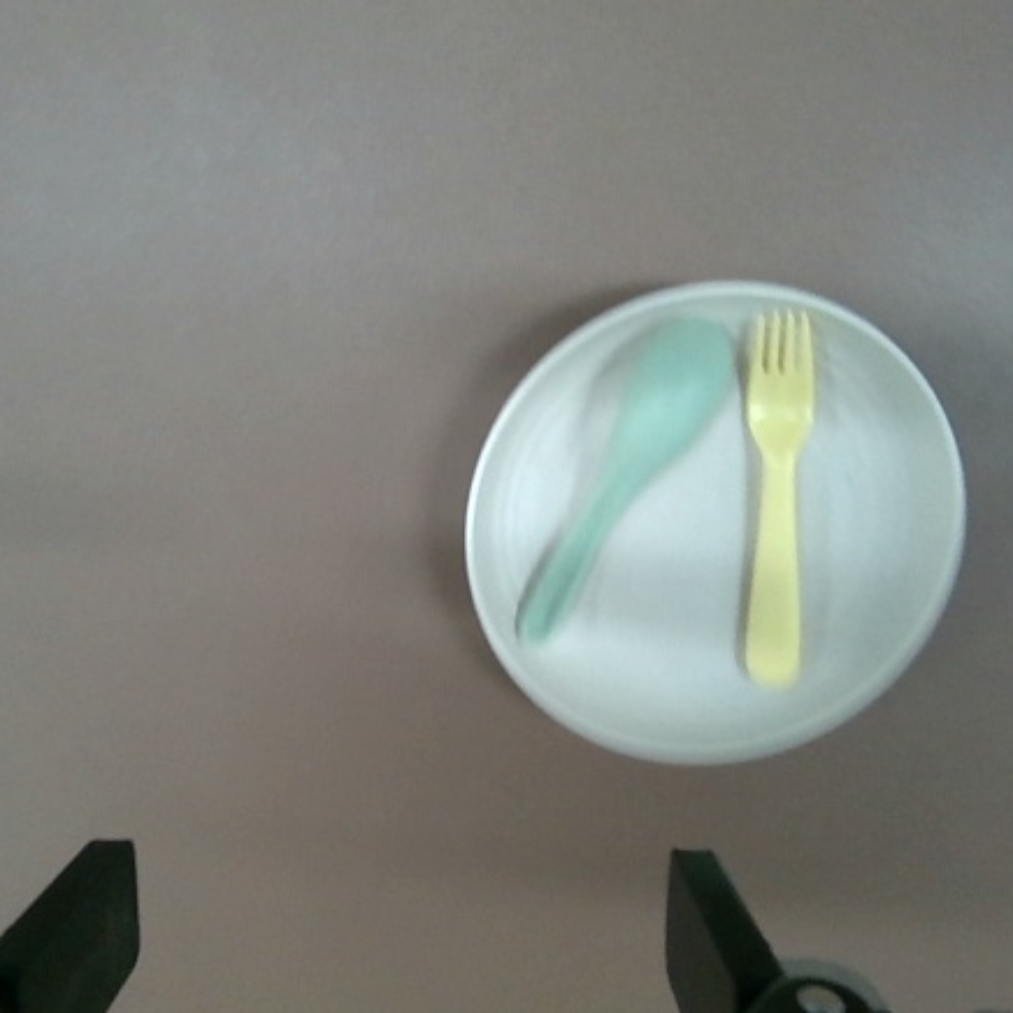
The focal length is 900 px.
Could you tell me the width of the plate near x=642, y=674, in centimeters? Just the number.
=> 20.3
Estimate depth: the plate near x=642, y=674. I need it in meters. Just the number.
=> 0.405
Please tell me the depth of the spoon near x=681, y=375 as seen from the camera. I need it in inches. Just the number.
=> 13.9
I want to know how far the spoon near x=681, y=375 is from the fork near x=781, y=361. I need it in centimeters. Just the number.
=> 4.3
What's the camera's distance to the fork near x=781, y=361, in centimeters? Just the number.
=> 35.9
